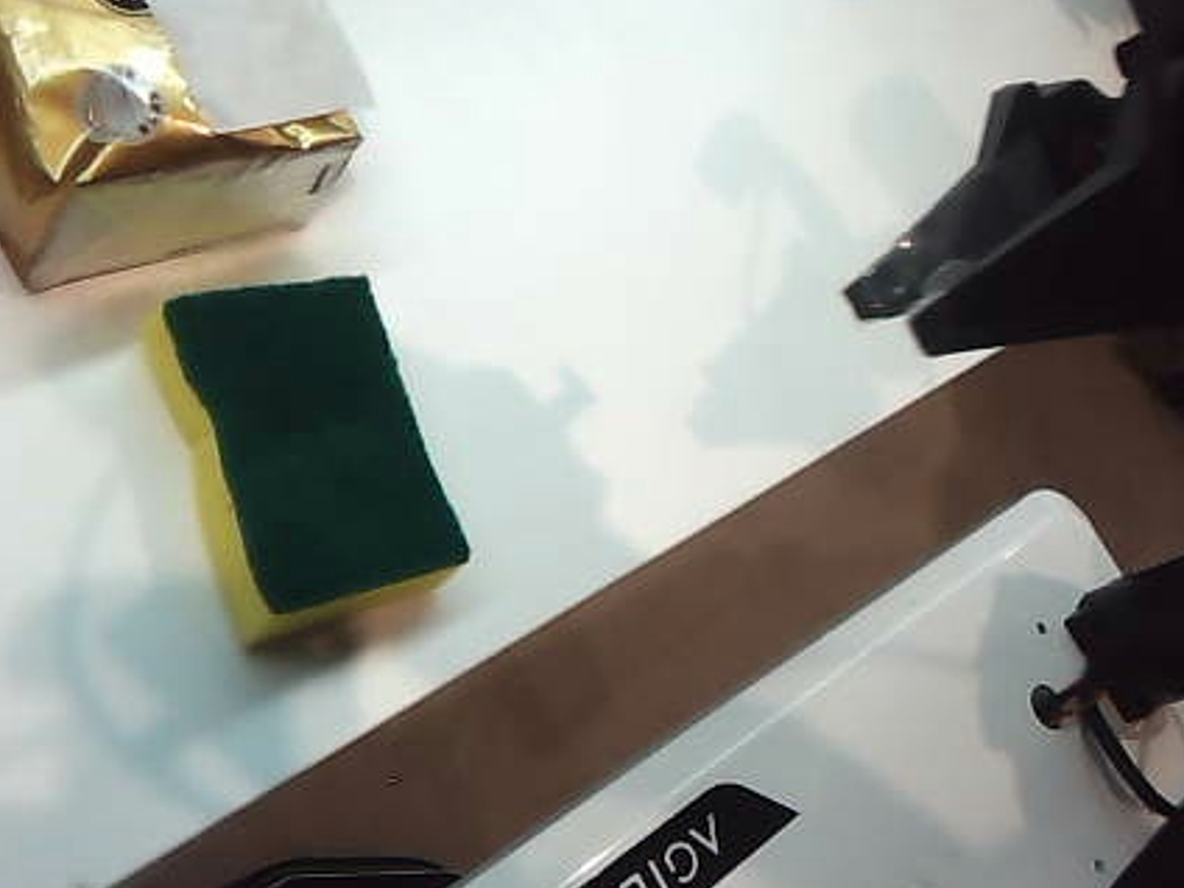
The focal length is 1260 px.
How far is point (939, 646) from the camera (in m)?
0.546
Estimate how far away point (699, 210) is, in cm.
56.5
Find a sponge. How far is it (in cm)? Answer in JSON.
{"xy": [311, 453], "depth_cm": 39.0}
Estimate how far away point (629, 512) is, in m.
0.481
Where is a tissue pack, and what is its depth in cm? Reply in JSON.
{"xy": [60, 29], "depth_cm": 35.8}
